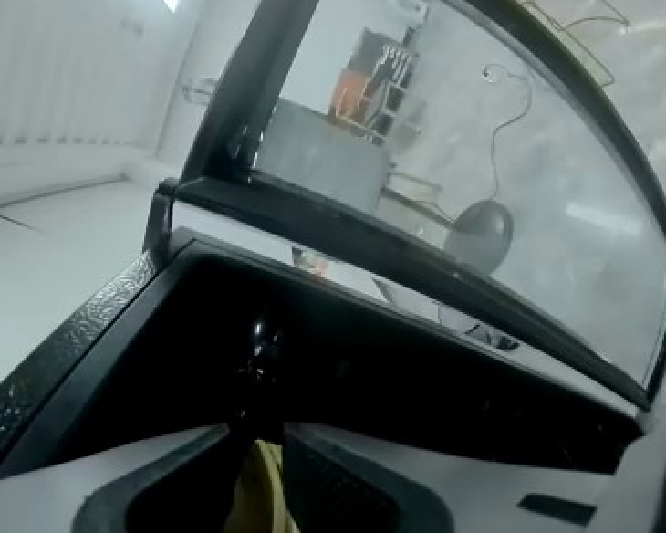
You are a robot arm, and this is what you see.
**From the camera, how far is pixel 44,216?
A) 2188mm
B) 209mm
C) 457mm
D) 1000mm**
D

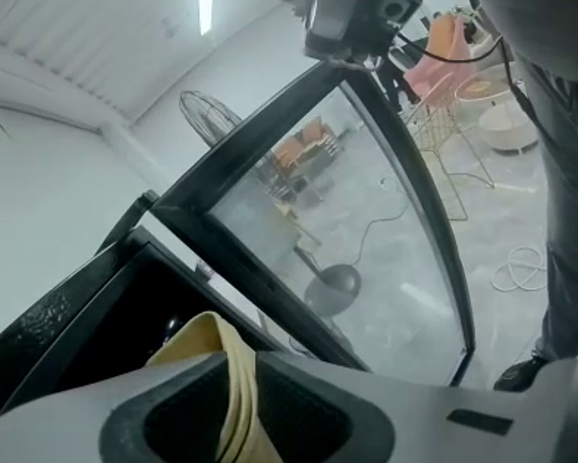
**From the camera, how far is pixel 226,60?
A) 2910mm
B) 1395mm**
A

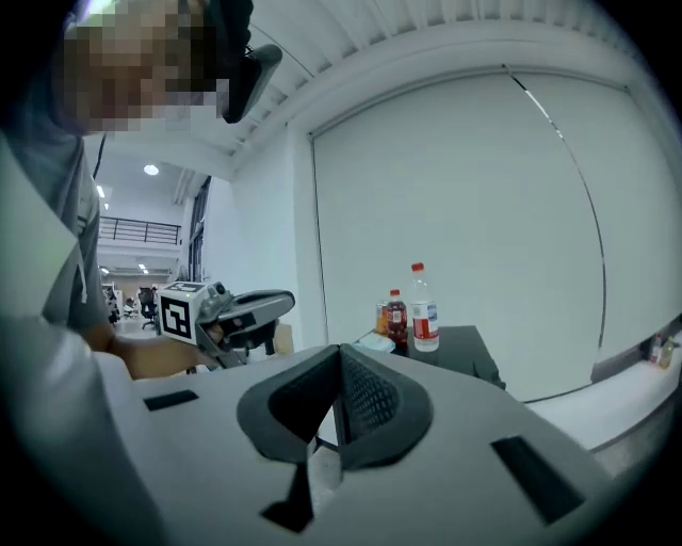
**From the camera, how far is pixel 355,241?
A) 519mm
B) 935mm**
B

